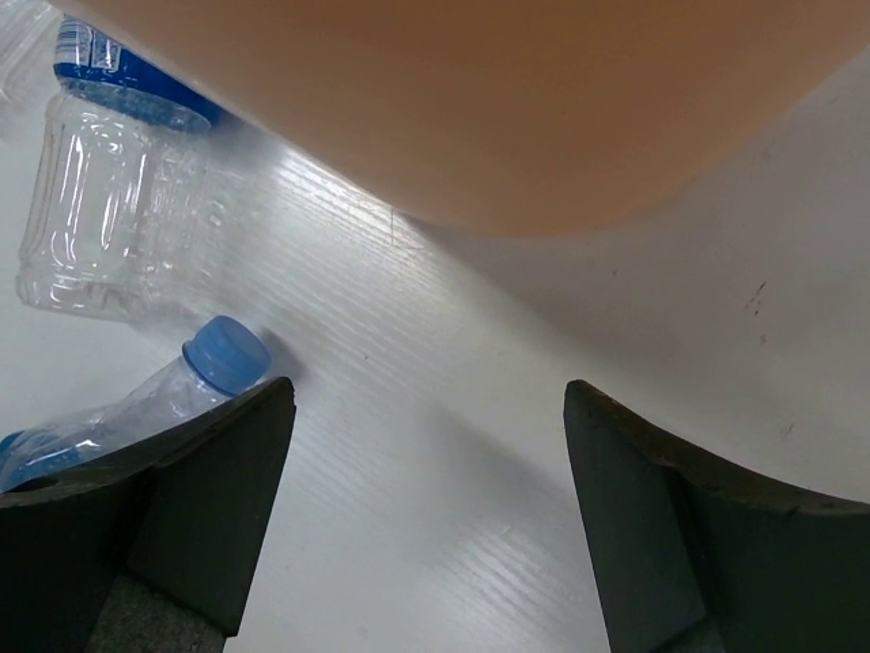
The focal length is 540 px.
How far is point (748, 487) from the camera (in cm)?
7.4
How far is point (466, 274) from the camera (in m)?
0.239
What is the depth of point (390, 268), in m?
0.245
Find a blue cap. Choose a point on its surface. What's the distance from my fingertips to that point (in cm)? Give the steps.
Where the fingertips would meet: at (426, 391), depth: about 14.9 cm
Blue cap: at (224, 351), depth: about 22.1 cm
Ahead = object depth - fingertip depth = 22.1 - 14.9 = 7.2 cm
Right of the fingertips: about -8.7 cm
Down from the fingertips: about -0.7 cm
Total distance = sqrt(ahead^2 + right^2 + down^2) = sqrt(7.2^2 + (-8.7)^2 + (-0.7)^2) = 11.3 cm
